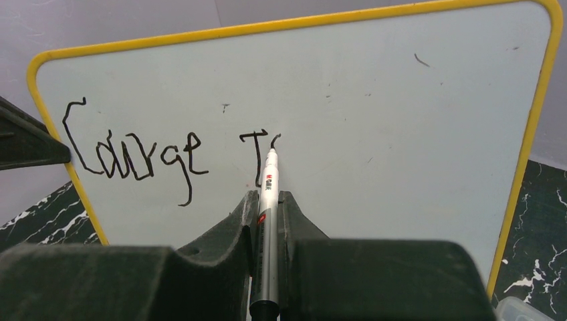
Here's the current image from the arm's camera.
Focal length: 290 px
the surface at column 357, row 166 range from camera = 218 millimetres.
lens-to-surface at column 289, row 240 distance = 81 millimetres.
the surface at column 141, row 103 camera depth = 207 millimetres.
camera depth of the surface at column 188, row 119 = 211 millimetres.
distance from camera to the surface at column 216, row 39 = 187 millimetres.
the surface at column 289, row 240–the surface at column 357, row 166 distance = 147 millimetres.
